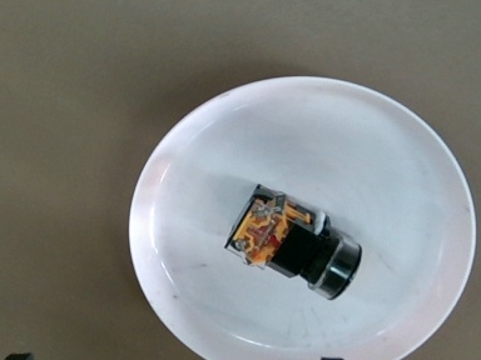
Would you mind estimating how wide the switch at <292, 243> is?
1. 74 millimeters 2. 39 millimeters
2
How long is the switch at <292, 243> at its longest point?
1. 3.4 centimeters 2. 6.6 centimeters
2
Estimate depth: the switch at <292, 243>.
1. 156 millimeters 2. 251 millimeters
2
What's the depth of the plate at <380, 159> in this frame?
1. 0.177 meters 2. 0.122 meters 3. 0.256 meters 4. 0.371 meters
3
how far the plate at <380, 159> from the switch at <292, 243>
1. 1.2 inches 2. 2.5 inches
2
